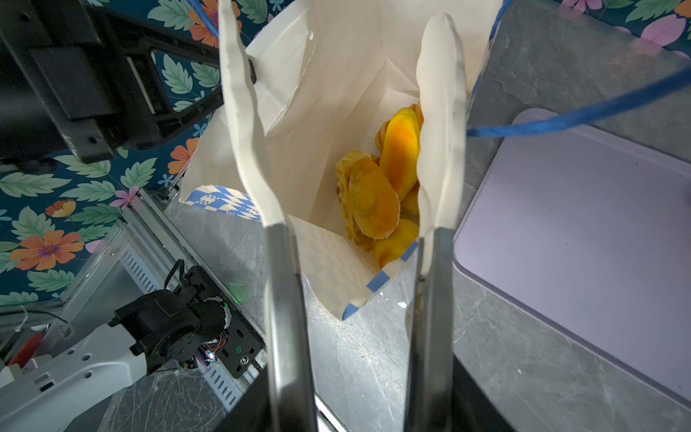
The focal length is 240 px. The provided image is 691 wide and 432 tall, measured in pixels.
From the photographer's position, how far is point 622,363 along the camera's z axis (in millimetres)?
314

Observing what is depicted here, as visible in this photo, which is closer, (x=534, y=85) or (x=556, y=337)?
(x=556, y=337)

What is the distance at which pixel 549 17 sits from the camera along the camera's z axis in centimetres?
40.7

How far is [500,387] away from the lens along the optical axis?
0.339 meters

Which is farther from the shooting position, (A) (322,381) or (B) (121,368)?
(A) (322,381)

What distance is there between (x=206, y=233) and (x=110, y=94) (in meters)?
0.395

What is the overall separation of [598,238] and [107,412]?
2.846ft

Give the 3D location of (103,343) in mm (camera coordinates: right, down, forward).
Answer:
(-288, 140, 269)

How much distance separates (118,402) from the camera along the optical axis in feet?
1.462

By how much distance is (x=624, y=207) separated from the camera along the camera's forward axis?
1.113ft

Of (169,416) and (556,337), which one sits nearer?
(556,337)

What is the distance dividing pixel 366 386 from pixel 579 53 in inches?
23.60

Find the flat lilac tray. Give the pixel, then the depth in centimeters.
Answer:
(580, 224), 34.7 centimeters

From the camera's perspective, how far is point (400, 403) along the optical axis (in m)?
0.360

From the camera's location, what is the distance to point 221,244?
0.464 metres

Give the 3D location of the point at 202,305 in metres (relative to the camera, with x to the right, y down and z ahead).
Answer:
(-0.264, 0.151, 0.401)

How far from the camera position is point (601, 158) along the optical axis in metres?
0.355

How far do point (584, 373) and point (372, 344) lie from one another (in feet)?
0.936
